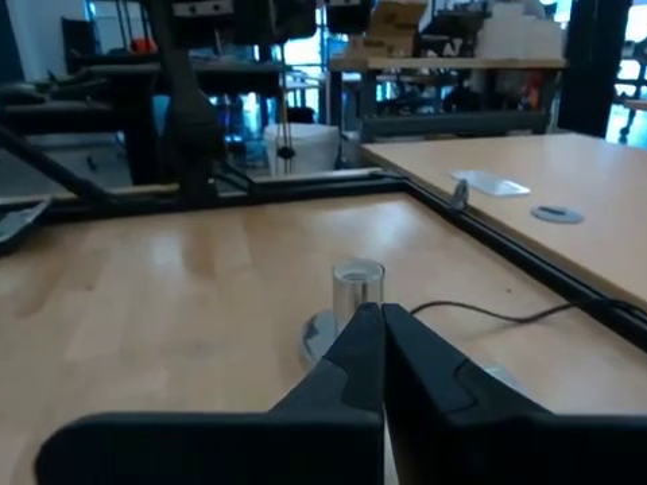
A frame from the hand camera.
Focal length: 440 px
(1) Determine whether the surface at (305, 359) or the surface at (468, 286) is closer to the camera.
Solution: the surface at (305, 359)
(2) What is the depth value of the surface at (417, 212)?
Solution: 682 millimetres
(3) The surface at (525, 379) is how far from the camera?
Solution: 330 millimetres
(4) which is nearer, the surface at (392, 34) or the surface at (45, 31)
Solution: the surface at (392, 34)
